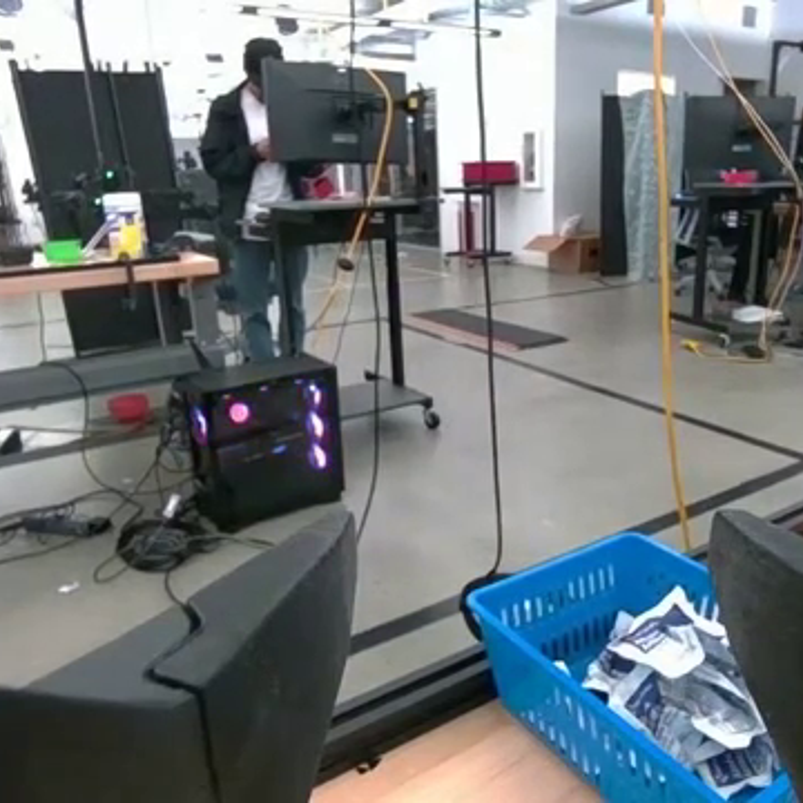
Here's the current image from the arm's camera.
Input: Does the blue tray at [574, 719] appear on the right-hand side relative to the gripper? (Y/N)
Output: Y
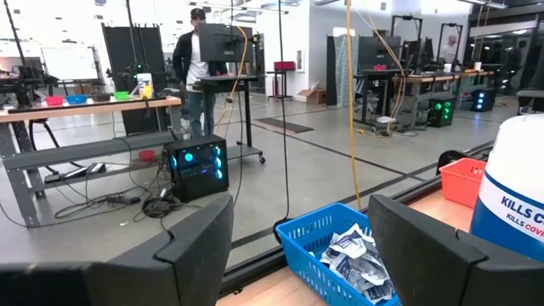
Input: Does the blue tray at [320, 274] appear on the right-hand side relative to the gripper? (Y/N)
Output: Y
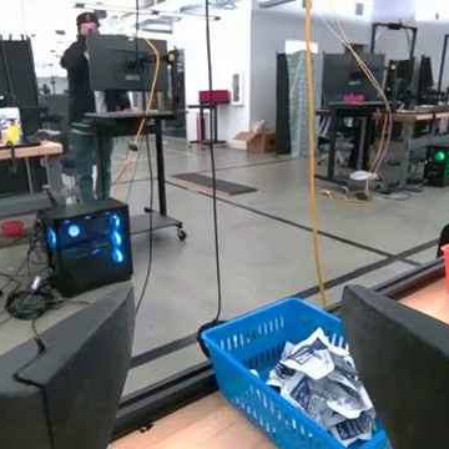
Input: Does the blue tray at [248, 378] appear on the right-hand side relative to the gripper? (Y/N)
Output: Y
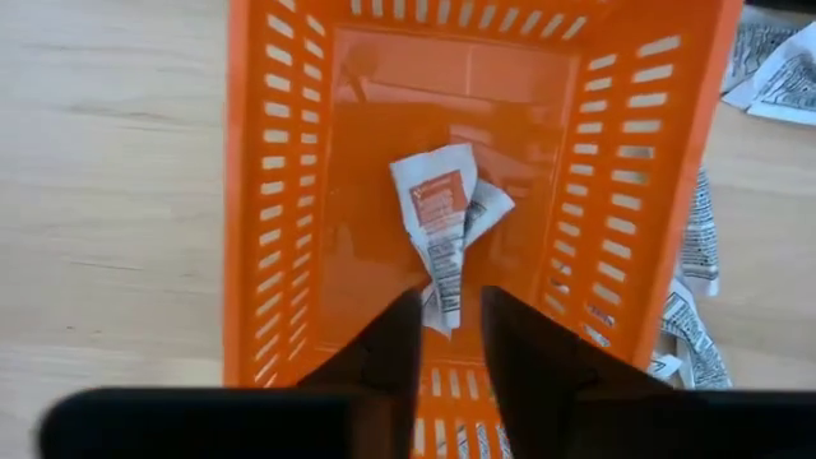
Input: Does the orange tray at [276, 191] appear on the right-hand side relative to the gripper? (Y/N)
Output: N
